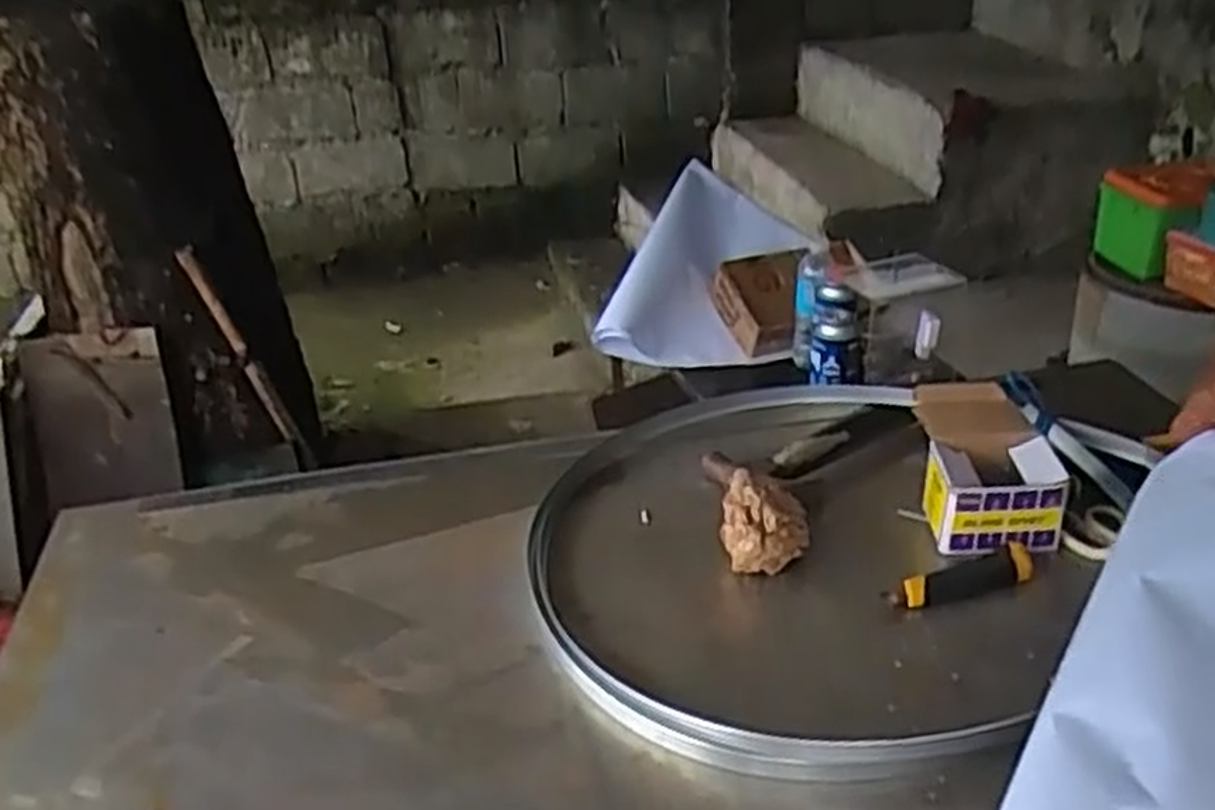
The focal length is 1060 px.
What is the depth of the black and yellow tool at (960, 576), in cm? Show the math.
Edges: (890, 604), (1031, 558)
Physical size across the line of sight ≈ 13.2 cm
Apparent size = √((1031 - 890)² + (604 - 558)²) = 148 px
Distance from the camera = focal length × physical size / apparent size = 1060 × 13.2 / 148 = 94.5 cm
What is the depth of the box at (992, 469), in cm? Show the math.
Edges: (985, 381), (985, 553)
Physical size across the line of sight ≈ 16.8 cm
Apparent size = 553 - 381 = 172 px
Distance from the camera = focal length × physical size / apparent size = 1060 × 16.8 / 172 = 103.5 cm
